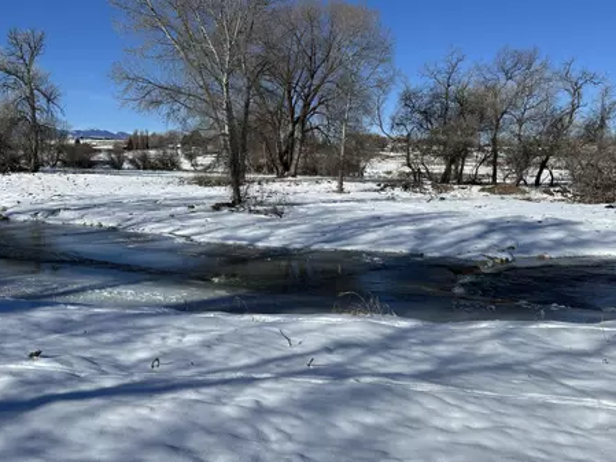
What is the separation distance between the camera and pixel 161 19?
1761 centimetres

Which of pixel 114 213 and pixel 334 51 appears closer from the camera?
pixel 114 213

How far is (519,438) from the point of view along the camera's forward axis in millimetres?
3787

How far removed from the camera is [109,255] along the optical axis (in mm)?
12731

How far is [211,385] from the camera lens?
4.36 meters

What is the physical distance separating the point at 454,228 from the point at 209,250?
22.8 feet

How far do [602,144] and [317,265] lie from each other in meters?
19.9

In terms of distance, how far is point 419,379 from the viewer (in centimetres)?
492

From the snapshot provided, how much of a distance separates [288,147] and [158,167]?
17183 mm

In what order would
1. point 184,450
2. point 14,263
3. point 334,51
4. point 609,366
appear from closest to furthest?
point 184,450 → point 609,366 → point 14,263 → point 334,51

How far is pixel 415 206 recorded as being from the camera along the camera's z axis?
20225mm

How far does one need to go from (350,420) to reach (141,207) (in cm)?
1803

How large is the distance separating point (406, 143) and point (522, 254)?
1912 cm

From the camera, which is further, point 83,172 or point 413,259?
point 83,172

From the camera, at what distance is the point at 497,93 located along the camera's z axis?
34.6 metres

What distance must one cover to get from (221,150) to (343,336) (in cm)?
1567

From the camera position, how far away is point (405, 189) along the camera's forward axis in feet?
95.3

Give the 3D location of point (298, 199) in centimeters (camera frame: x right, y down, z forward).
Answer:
(-42, -139, 2350)

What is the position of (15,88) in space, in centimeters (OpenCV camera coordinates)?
(-2036, -994, 3707)

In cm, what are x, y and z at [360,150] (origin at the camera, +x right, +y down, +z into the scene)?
(369, -573, 3788)

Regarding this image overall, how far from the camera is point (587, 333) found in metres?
6.47

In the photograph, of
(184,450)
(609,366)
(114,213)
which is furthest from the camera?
(114,213)

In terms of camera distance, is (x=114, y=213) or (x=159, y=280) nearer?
(x=159, y=280)
